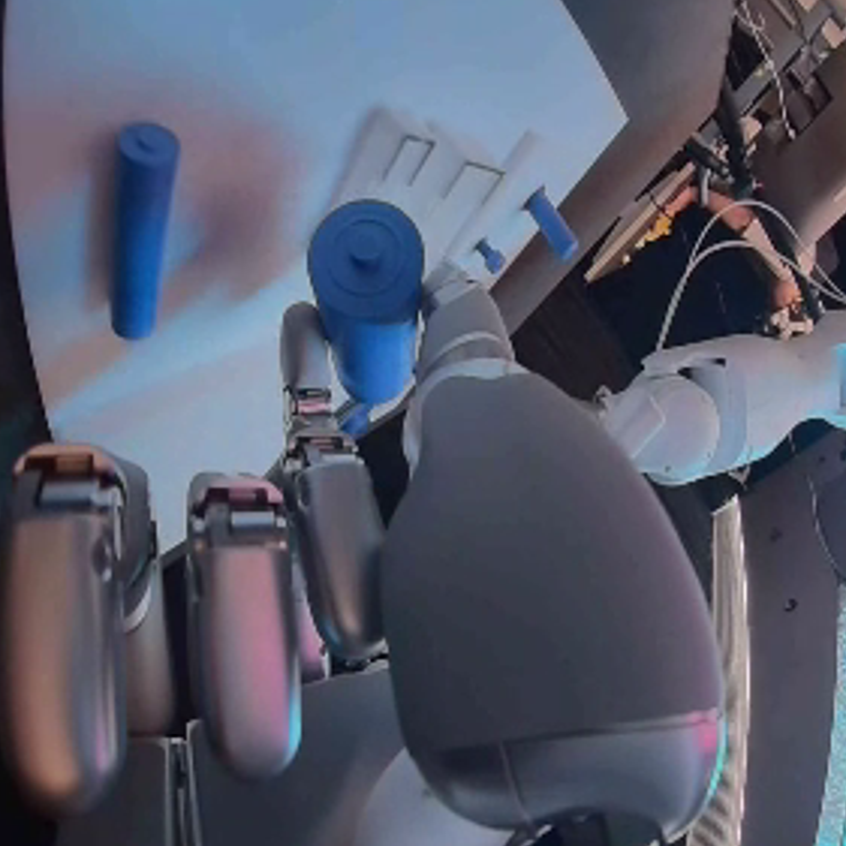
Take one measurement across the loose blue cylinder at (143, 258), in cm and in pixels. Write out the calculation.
True span ≈ 4.8 cm
Endpoints: (141, 339), (148, 125)
Span in the image = √((148 - 141)² + (339 - 125)²) = 214 px
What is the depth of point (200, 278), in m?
0.127
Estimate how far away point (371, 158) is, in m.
0.132
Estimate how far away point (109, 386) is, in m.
0.131
